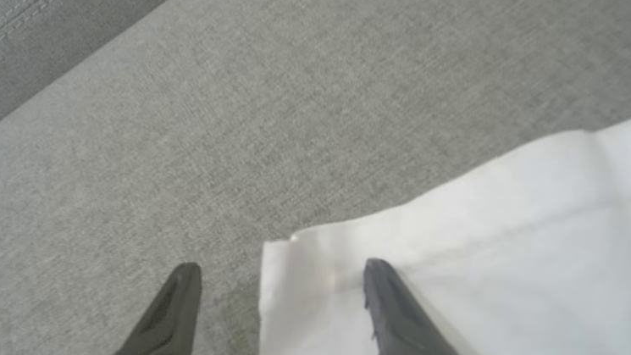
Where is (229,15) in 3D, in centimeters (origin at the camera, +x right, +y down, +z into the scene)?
(-3.2, -5.9, 15.9)

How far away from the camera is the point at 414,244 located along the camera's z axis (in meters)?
0.103

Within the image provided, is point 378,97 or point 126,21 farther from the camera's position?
point 126,21

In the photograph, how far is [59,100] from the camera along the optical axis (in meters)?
0.165

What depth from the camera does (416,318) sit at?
0.265 feet

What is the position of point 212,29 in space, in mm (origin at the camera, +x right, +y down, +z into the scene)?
(-38, -54, 158)

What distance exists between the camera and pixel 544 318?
0.089 meters

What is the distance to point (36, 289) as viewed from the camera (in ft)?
0.397

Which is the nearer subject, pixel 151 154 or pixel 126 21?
pixel 151 154

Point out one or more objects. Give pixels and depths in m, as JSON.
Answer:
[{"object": "white shoulder strap", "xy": [543, 270], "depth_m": 0.093}]

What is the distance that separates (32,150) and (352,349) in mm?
142

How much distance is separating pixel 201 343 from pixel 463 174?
0.263 ft

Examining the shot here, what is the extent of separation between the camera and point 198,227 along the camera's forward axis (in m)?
0.118

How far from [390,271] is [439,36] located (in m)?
0.073

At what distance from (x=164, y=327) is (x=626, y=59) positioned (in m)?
0.129

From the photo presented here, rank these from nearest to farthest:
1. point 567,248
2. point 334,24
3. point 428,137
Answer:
point 567,248 → point 428,137 → point 334,24

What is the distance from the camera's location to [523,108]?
0.113 metres

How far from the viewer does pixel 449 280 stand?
0.320 feet
